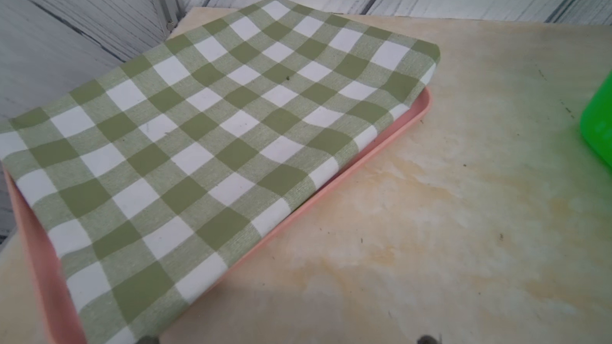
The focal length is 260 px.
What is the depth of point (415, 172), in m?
0.185
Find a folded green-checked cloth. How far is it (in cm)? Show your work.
Pixel: (212, 144)
Edge pixels: (30, 257), (439, 52)
Size in the image = √((439 - 30)² + (257 - 52)²) = 457 px
True size ≈ 31.6 cm
Distance from the camera = focal length · true size / size in the image = 260 · 31.6 / 457 = 18.0 cm
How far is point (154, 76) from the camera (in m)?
0.224
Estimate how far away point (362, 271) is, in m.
0.149
